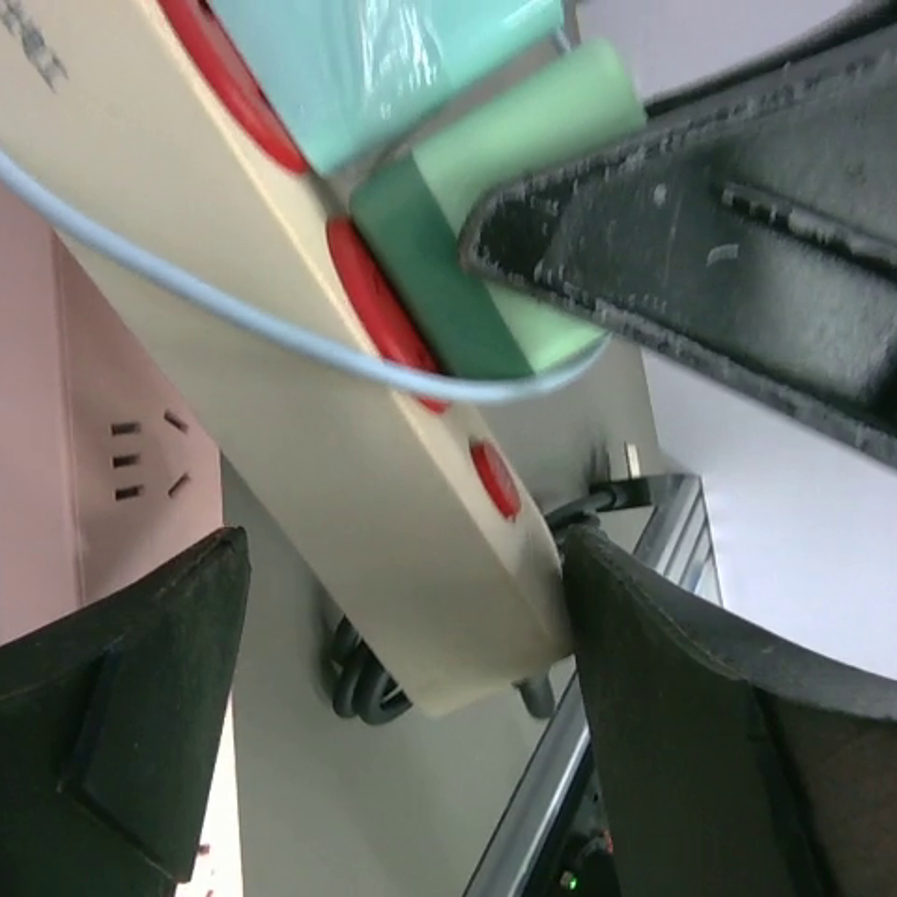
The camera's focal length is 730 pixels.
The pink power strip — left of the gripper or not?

yes

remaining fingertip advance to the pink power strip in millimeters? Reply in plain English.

5mm or so.

